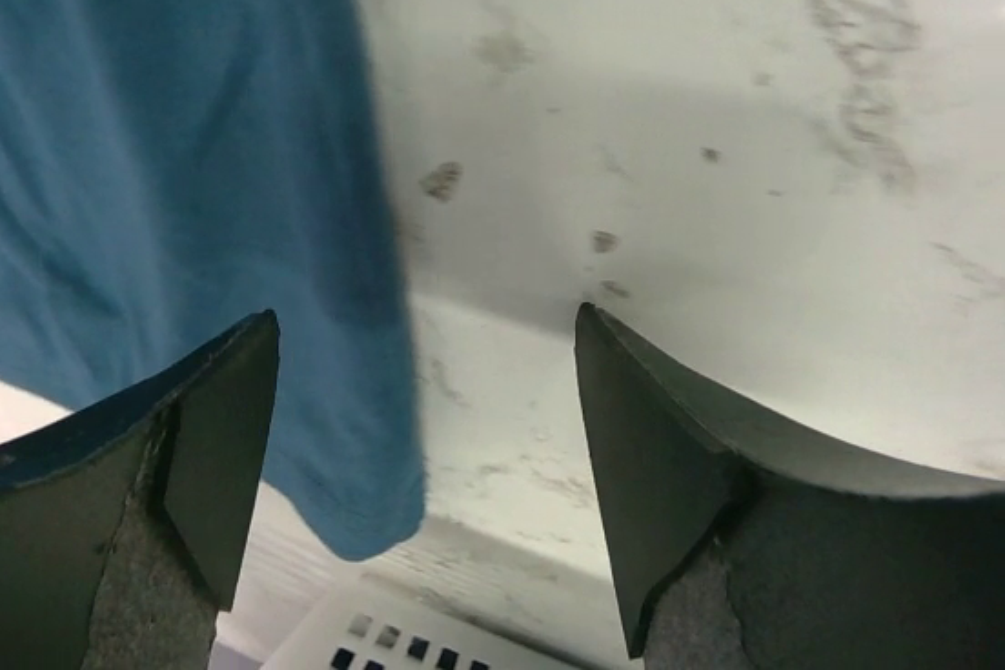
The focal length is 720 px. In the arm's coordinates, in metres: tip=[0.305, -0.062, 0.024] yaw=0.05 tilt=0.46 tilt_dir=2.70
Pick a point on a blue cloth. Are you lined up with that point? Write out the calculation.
Blue cloth: at (108, 146)
Where the gripper would land: (449, 284)
Offset right in the picture ≈ -0.088 m
Offset up in the picture ≈ 0.017 m
Picture right, in the arm's axes = (cos(yaw), sin(yaw)) = (cos(0.05), sin(0.05)) = (0.999, 0.050)
Picture up, in the arm's axes = (-sin(yaw), cos(yaw)) = (-0.050, 0.999)
Move = offset right * picture right + offset up * picture up = -0.088 * (0.999, 0.050) + 0.017 * (-0.050, 0.999) = (-0.089, 0.013) m
New position = tip + move = (0.305, -0.062) + (-0.089, 0.013) = (0.216, -0.049) m
Length of the move = sqrt((-0.089)^2 + 0.013^2) = 0.090 m
Lined up (within 0.02 m)? 0.090 >= 0.02, so no
